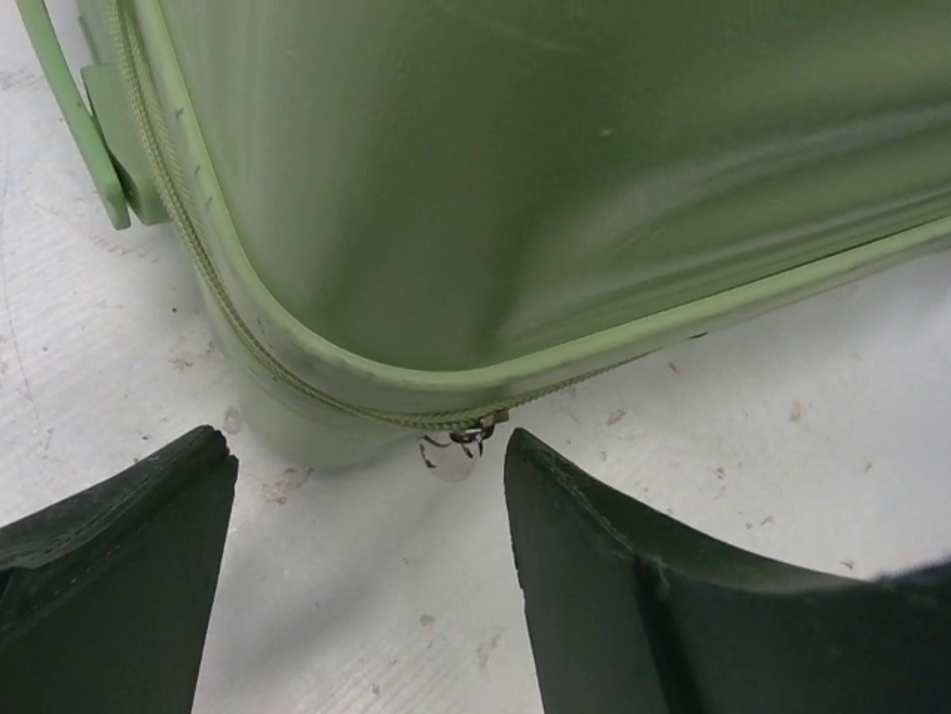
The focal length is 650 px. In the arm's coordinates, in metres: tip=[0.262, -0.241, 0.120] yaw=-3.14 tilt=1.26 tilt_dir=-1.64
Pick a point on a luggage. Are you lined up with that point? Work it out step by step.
Luggage: at (491, 192)
Going straight down, the gripper lands at: (362, 438)
Error right in the image ≈ 0.003 m
Error up in the image ≈ 0.013 m
Image right, in the arm's axes = (cos(yaw), sin(yaw)) = (cos(-3.14), sin(-3.14)) = (-1.000, -0.002)
Image up, in the arm's axes = (-sin(yaw), cos(yaw)) = (0.002, -1.000)
Move = error right × image right + error up × image up = 0.003 × (-1.000, -0.002) + 0.013 × (0.002, -1.000) = (-0.003, -0.013) m
New position = tip + move = (0.262, -0.241) + (-0.003, -0.013) = (0.259, -0.254) m
Distance to move = √((-0.003)² + (-0.013)²) = 0.013 m
Lined up (within 0.02 m)? 0.013 < 0.02, so yes
